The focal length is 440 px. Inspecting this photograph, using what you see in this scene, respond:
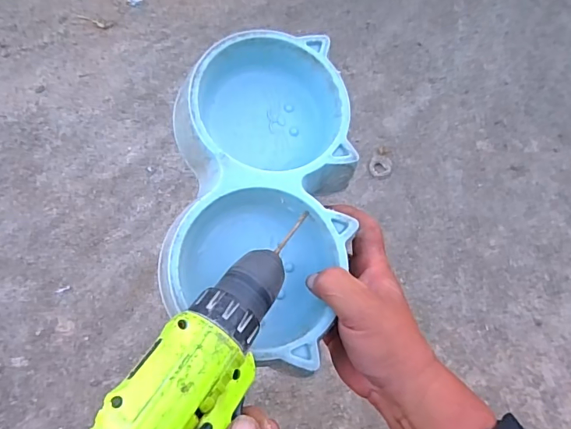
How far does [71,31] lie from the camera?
124.3 centimetres

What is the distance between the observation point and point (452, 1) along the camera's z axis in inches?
60.33

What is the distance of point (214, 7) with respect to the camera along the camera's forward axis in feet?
4.50

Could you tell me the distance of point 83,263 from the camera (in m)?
0.92

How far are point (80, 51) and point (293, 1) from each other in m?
0.68

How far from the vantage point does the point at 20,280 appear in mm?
881

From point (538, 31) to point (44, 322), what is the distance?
1.68 meters

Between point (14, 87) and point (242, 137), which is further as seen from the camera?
point (14, 87)

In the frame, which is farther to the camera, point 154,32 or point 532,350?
point 154,32

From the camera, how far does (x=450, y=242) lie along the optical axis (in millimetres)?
1043

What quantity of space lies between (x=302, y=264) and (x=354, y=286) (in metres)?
0.06

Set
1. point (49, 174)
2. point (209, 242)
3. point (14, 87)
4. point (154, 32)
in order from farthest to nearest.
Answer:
point (154, 32)
point (14, 87)
point (49, 174)
point (209, 242)

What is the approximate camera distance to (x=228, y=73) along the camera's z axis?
0.36 meters

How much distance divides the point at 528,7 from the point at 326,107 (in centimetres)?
157.1

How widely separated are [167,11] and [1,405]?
3.675 feet

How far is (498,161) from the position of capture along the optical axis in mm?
1190

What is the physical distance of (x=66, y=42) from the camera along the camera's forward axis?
1.22 m

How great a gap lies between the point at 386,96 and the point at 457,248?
1.653ft

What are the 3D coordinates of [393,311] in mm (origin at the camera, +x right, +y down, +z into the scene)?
(75, 67, 309)

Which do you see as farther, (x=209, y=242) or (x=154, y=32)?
(x=154, y=32)

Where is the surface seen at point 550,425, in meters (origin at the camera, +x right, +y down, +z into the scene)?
(0.493, 0.393, 0.844)

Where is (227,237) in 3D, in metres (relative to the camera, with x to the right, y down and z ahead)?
(-0.046, 0.018, 0.350)

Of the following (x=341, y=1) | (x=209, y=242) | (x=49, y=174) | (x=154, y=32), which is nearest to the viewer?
(x=209, y=242)
